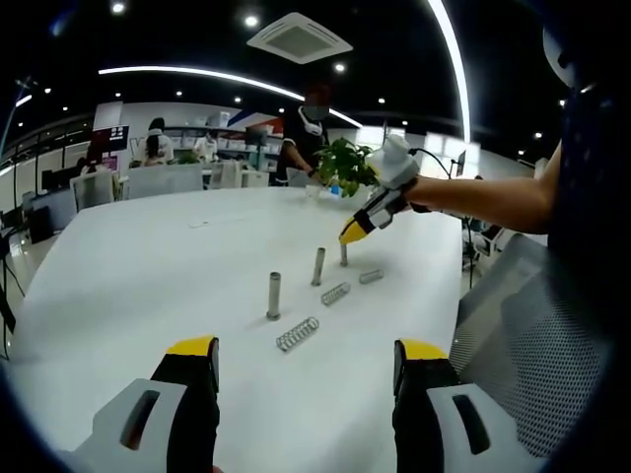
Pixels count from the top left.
Is it the spot at x=248, y=98 or the spot at x=377, y=250 that's closer to the camera?
The spot at x=377, y=250.

Camera-to-spot at x=233, y=125 range?
Around 4.04 m.

The spot at x=260, y=230 is how far from the camera?
Around 0.52 m.

At what distance from the camera does the spot at x=206, y=88 appear?
Around 3.23 m.

From the camera, how far is the spot at x=286, y=297?
Around 0.27 m.

